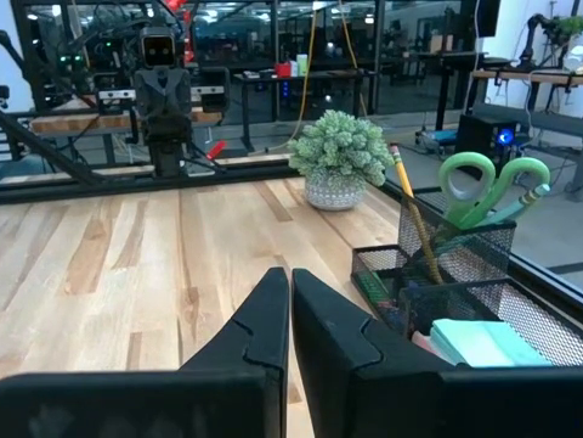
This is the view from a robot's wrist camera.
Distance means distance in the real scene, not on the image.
The vector from the spot at pixel <137, 368> to the spot at pixel <403, 117> has a length of 4914 millimeters.
Between the spot at pixel <403, 117> and the spot at pixel <279, 224>, the more distant from the lens is the spot at pixel <403, 117>.
Relative to the camera, the spot at pixel <260, 166> sits at a depth of 805 millimeters.
The real-world distance between the spot at pixel <329, 194> and the spot at pixel <320, 229> is approximately 60 millimeters.
Measured from the camera, the spot at pixel <329, 194> is 590 millimeters away.
The camera is separated from the spot at pixel <320, 229> by 564 millimeters.
Measured point to point, the spot at pixel <173, 413> and the spot at pixel <279, 224> are 543 millimeters apart.
